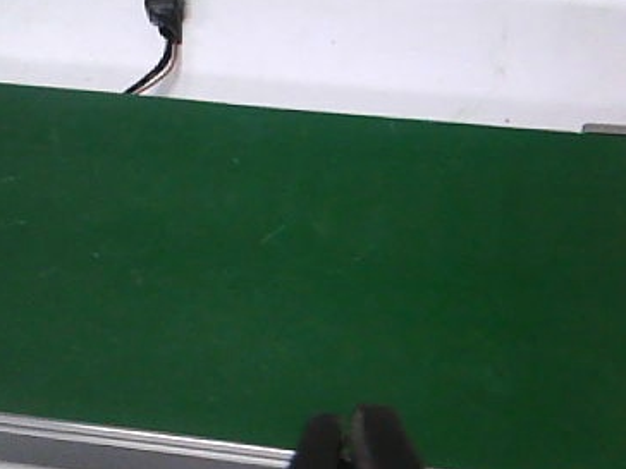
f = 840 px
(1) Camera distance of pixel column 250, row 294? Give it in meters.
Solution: 0.325m.
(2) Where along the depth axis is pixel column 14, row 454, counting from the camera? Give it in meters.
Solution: 0.354m.
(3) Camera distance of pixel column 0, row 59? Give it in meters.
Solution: 0.492m.
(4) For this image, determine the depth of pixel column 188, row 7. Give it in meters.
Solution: 0.500m.
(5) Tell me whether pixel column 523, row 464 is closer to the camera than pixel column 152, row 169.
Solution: Yes.
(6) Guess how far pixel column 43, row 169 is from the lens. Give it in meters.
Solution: 0.363m.
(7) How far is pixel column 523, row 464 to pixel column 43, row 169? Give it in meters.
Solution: 0.226m.
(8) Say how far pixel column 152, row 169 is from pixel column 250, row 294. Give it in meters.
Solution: 0.074m.
